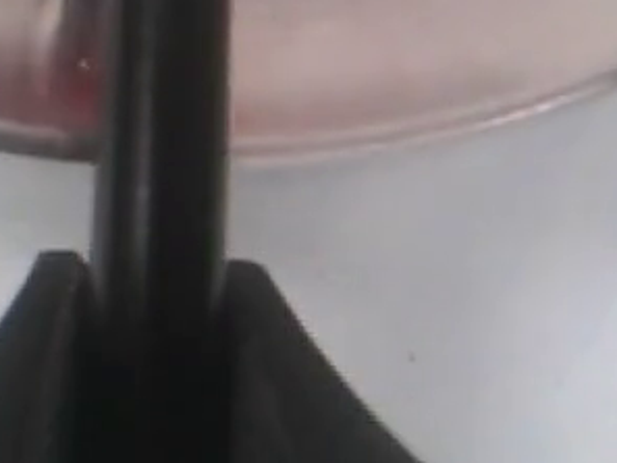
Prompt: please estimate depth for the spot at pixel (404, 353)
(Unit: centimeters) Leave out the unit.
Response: 14.9

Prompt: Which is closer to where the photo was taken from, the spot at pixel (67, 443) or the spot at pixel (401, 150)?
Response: spot at pixel (67, 443)

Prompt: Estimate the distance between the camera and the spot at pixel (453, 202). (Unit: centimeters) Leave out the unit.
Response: 14.5

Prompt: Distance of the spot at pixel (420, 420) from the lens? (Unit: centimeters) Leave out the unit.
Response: 15.3

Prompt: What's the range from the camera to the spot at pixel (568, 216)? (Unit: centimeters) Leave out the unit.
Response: 15.1

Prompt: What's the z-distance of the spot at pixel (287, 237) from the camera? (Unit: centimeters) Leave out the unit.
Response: 14.1

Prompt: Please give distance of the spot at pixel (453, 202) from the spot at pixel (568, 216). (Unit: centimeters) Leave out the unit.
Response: 1.7

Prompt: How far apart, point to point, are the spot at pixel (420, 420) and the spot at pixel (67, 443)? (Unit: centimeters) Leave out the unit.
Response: 7.8

